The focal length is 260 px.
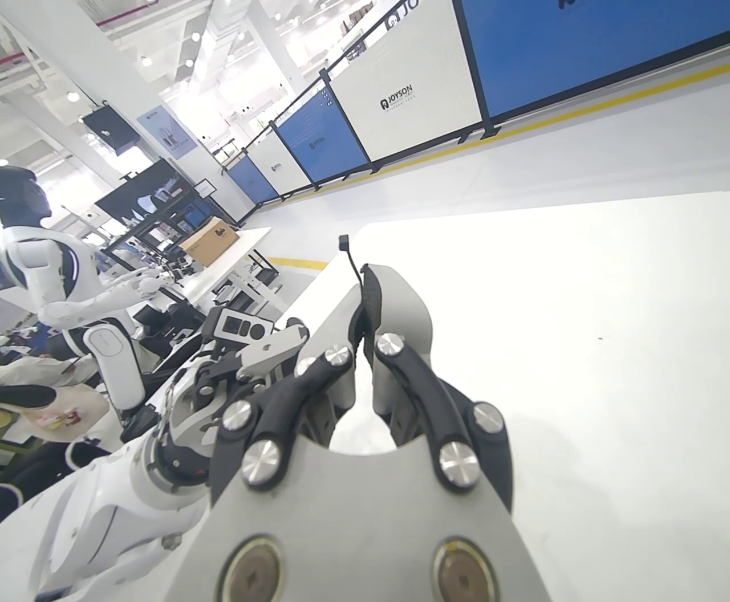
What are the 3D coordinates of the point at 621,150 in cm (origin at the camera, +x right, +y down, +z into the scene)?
(125.2, -69.5, 133.2)

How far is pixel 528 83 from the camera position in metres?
1.848

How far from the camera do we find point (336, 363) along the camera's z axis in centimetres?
8.2

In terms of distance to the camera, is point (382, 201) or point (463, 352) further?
point (382, 201)

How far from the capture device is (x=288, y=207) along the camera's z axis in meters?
3.998

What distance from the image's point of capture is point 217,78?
4.193m

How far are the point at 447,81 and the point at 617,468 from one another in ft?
8.609

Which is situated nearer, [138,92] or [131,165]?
[138,92]

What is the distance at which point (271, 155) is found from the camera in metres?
3.753

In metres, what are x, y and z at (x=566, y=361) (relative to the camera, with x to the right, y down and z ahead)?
(0.189, 0.081, 0.260)

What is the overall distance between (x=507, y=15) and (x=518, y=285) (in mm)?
2243

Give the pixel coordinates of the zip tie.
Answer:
(351, 258)

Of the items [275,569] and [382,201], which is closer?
[275,569]

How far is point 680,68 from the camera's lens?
1474 millimetres

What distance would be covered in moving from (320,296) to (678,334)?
55.6 centimetres

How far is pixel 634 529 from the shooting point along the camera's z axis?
173mm

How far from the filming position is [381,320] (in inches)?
3.95

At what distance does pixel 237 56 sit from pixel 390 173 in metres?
3.832
